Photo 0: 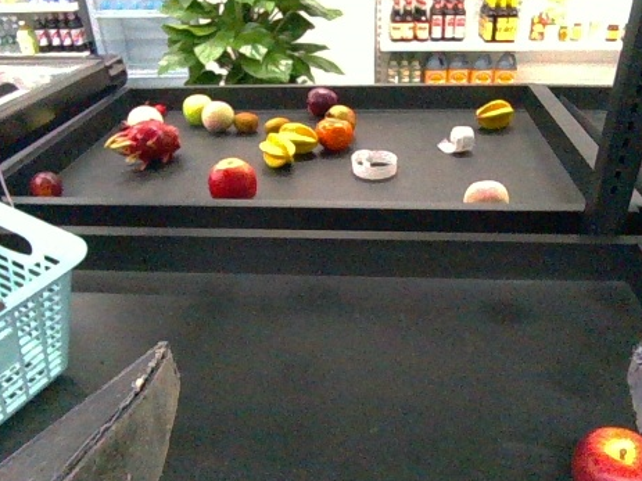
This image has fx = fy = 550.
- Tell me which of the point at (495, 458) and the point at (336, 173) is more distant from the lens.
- the point at (336, 173)
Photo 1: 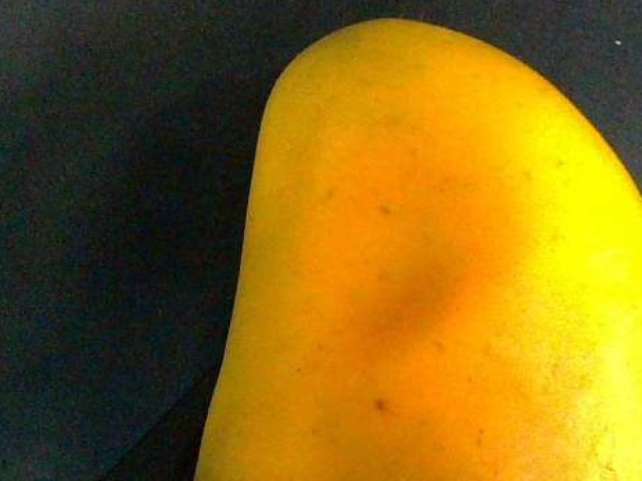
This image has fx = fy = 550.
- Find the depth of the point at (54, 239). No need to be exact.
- 12 cm
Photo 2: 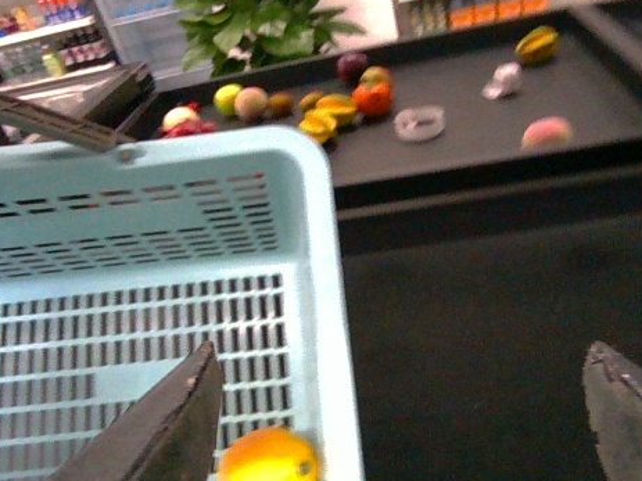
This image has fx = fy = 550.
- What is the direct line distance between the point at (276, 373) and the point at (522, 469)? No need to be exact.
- 25 cm
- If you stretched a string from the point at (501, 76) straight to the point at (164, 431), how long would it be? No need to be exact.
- 122 cm
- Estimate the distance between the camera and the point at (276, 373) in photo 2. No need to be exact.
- 50 cm
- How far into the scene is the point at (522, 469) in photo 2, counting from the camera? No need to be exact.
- 51 cm
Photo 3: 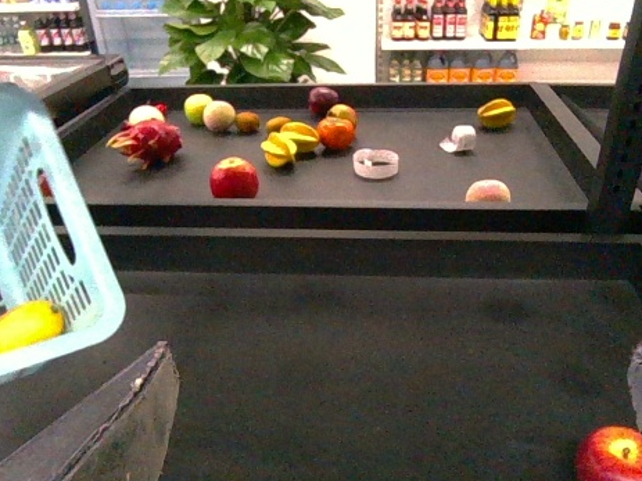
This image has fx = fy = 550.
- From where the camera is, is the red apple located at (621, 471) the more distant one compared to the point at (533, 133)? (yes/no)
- no
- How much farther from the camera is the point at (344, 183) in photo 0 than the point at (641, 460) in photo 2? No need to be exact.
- 106 cm
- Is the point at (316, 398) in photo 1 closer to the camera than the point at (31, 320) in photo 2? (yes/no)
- yes
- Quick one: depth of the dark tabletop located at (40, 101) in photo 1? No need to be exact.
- 12 cm
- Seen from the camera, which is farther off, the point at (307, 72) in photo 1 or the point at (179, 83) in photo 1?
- the point at (179, 83) in photo 1
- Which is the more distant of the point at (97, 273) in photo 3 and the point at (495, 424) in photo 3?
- the point at (495, 424) in photo 3
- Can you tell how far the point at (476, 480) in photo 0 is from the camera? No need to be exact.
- 55 cm
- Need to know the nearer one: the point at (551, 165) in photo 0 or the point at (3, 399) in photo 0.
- the point at (3, 399) in photo 0
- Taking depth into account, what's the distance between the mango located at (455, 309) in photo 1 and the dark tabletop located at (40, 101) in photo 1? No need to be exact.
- 11 cm
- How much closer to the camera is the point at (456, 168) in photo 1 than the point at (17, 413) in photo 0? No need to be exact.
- 58 cm
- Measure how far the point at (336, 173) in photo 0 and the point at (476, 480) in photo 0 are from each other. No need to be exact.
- 75 cm
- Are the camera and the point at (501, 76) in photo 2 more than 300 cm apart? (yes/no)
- no
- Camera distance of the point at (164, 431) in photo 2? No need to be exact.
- 8 cm
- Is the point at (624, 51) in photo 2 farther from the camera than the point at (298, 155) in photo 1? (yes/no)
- yes
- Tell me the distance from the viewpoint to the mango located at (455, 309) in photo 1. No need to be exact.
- 6 cm
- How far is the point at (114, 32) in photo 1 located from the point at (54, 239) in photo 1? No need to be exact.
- 5 cm
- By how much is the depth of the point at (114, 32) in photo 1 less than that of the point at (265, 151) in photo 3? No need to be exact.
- 117 cm
